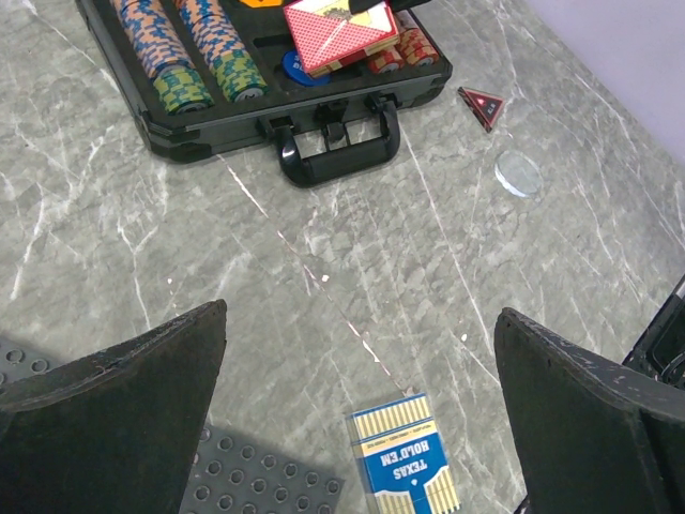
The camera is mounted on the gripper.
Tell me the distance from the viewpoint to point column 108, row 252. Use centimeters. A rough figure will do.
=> I'd estimate 37 centimeters.
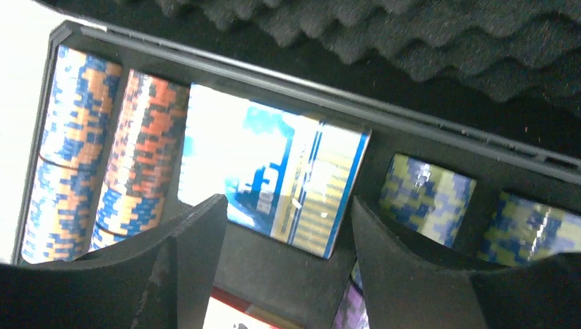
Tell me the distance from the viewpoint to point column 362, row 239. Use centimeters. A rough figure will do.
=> I'd estimate 12 centimeters.
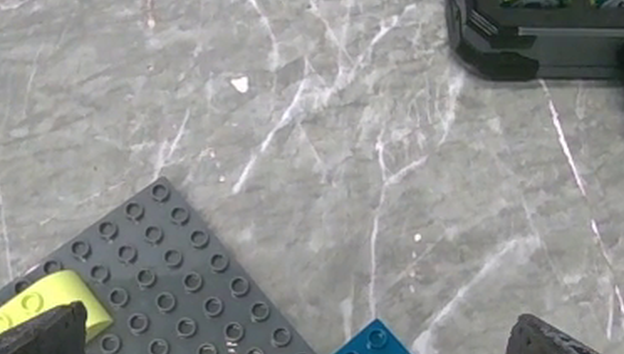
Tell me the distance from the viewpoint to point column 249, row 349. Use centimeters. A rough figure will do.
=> I'd estimate 34 centimeters.
